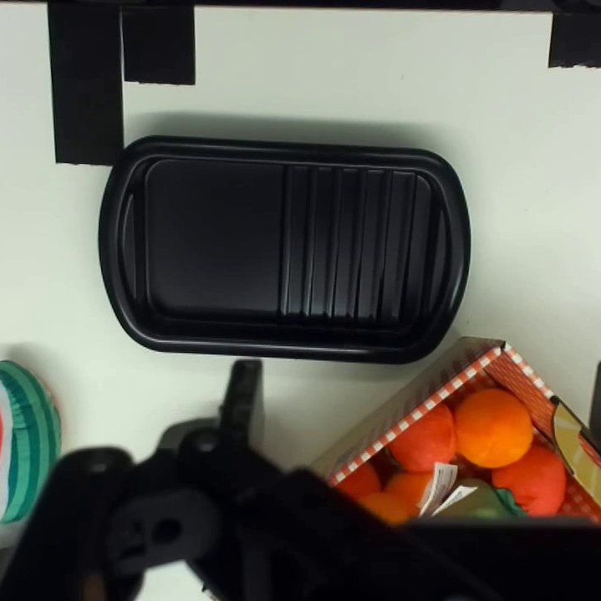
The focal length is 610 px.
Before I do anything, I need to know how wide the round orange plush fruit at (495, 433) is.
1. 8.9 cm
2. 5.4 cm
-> 2. 5.4 cm
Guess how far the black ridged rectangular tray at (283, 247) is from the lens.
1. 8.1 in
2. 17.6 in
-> 2. 17.6 in
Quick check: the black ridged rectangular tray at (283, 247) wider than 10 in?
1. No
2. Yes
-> 1. No
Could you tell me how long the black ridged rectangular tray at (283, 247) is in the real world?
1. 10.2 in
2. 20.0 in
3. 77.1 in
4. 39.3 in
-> 1. 10.2 in
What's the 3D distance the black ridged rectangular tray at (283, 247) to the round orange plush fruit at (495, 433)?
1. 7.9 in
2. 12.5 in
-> 1. 7.9 in
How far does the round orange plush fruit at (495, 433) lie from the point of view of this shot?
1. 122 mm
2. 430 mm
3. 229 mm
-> 2. 430 mm
